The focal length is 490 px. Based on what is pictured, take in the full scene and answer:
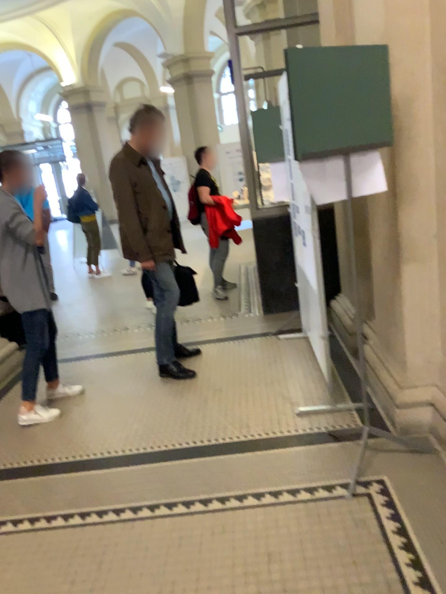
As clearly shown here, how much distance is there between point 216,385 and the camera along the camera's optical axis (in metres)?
3.40

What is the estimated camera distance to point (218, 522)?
206 centimetres

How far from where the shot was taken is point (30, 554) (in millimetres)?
2049

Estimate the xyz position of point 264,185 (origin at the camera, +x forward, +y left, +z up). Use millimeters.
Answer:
(3969, -330, 886)

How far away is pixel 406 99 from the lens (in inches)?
85.4

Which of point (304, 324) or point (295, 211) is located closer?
point (295, 211)

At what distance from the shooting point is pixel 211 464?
249 cm

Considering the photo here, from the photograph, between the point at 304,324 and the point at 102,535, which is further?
the point at 304,324

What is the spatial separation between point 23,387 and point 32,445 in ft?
1.45

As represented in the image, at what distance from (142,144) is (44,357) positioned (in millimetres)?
1601

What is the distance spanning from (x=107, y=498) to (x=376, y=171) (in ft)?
6.34

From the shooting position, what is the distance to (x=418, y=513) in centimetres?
196

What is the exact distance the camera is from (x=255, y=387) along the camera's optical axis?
10.7 feet

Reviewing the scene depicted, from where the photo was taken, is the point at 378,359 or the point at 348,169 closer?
the point at 348,169

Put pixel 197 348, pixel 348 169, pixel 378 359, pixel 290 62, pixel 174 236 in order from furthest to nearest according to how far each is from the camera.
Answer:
pixel 197 348
pixel 174 236
pixel 378 359
pixel 348 169
pixel 290 62

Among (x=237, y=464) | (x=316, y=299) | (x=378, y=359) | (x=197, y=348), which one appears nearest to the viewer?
(x=237, y=464)

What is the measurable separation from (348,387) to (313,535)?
128 centimetres

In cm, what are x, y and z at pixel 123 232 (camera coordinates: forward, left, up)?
(348, 71, 45)

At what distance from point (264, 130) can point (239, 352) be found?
5.79ft

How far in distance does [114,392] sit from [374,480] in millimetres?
1984

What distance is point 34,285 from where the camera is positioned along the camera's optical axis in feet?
10.1

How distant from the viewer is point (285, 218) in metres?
4.41

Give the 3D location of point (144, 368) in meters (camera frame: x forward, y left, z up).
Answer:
(3.91, 0.63, -0.59)
